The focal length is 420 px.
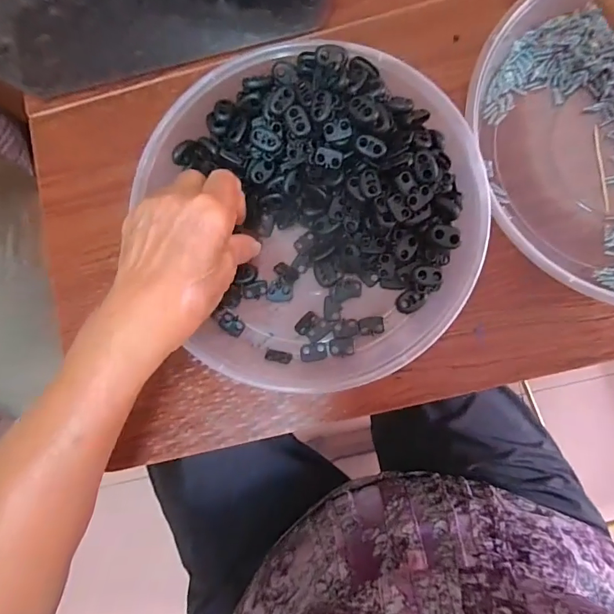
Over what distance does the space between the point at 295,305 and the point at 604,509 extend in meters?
0.780

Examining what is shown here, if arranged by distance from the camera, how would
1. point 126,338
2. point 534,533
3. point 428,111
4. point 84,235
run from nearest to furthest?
point 126,338, point 428,111, point 534,533, point 84,235

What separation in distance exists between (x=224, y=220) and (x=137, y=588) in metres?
0.555

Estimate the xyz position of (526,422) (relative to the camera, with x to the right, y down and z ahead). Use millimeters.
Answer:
(204, 106, 390)

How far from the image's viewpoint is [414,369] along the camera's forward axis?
291mm

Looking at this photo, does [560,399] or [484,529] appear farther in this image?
[560,399]

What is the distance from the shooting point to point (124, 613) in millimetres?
555

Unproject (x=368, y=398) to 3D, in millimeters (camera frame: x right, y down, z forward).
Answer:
(42, 62, 290)

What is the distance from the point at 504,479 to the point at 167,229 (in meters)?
0.335

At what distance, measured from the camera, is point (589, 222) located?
288 millimetres

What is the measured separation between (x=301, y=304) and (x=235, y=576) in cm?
26.8

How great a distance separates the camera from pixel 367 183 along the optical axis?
273mm

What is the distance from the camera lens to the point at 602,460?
30.41 inches

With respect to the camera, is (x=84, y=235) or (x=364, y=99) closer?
(x=364, y=99)

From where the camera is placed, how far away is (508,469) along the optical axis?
0.364m

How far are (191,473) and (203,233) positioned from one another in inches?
10.13

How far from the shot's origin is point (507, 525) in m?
0.305

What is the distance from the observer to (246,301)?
31.0 cm

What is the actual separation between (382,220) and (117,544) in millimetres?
553

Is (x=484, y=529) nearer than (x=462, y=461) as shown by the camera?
Yes

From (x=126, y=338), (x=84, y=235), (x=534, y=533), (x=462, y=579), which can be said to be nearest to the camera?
(x=126, y=338)

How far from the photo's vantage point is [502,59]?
292mm

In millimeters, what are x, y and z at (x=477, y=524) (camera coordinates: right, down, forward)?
(122, 154, 305)
